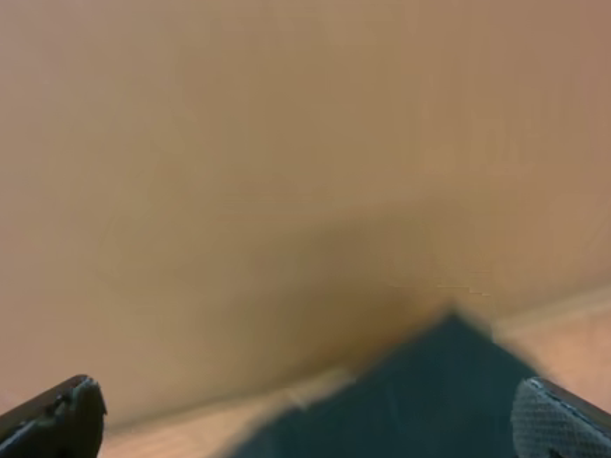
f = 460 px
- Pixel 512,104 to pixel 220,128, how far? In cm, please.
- 18.3 cm
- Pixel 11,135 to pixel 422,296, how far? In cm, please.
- 32.8 cm
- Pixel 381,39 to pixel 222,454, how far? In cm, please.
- 33.9 cm
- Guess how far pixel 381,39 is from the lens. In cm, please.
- 23.7 cm
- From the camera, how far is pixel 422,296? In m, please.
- 0.407 m
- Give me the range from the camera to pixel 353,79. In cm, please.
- 24.9 cm
